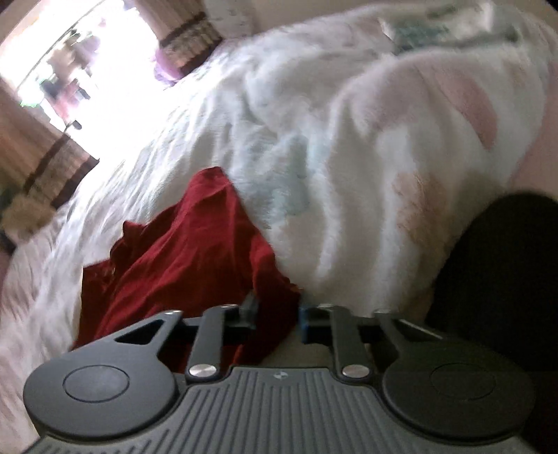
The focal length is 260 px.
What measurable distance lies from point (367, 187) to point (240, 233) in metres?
0.102

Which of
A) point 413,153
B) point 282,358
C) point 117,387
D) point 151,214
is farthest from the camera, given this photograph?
point 151,214

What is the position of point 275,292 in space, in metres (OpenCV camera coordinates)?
(-0.005, 0.030, 0.140)

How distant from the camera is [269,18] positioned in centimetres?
141.5

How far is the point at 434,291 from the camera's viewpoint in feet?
0.479

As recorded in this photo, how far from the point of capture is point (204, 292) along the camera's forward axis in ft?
0.544

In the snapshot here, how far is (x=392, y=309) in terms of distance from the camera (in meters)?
0.136

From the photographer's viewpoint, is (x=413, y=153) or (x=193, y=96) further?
(x=193, y=96)

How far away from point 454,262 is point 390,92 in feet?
0.536

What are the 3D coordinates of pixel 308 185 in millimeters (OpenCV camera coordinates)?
(20, -42, 210)

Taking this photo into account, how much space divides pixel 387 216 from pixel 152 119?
47.64 inches

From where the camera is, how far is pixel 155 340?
66 millimetres

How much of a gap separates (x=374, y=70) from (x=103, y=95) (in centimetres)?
284.2

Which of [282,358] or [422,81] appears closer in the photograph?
[282,358]

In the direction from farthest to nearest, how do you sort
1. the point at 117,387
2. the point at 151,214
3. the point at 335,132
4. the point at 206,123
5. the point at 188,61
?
the point at 188,61, the point at 206,123, the point at 151,214, the point at 335,132, the point at 117,387

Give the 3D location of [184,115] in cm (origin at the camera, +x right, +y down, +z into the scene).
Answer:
(-29.4, -35.8, 67.0)

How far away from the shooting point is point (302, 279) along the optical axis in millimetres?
165

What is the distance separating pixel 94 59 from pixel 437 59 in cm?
288.8

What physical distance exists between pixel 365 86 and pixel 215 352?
0.270 meters

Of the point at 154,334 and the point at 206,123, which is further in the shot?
the point at 206,123

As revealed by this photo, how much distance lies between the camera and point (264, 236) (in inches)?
7.90

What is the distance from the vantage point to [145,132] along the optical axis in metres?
0.900

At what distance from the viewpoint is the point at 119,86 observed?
191.6 centimetres
